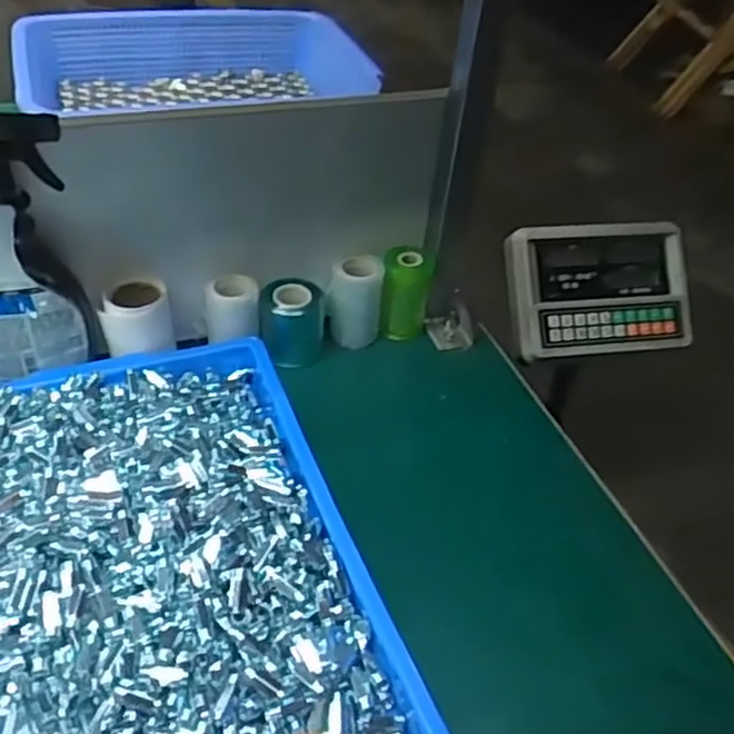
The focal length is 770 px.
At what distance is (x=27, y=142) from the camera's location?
1.773ft

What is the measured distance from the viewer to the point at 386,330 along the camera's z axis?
0.767 metres

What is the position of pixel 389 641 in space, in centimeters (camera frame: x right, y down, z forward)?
(1.4, 17.1, 47.7)

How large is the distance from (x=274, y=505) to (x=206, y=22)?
65.0cm

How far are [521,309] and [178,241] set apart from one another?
1.602ft

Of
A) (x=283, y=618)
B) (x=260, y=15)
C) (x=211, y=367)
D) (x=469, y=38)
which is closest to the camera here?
(x=283, y=618)

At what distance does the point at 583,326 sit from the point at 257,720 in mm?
701

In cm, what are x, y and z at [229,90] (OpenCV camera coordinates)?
(-16.6, -33.3, 92.4)

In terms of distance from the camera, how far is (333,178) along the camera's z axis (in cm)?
73.8

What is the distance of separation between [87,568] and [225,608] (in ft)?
0.305

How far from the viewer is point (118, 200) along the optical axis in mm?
636

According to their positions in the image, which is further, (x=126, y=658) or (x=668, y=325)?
(x=668, y=325)

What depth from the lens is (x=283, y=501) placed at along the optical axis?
1.805 ft

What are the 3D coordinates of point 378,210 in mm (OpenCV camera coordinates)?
(12, -157, 772)

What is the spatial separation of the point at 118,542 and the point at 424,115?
452 mm

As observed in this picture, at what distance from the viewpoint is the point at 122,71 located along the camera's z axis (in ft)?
2.916

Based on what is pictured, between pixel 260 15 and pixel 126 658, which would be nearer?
pixel 126 658

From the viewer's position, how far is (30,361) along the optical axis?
0.627 meters

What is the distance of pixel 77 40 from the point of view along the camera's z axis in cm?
86.8

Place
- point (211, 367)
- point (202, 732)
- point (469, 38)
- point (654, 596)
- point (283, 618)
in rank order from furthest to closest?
point (211, 367) → point (469, 38) → point (654, 596) → point (283, 618) → point (202, 732)

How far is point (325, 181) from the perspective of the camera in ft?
2.419

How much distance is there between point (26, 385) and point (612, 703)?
494 millimetres
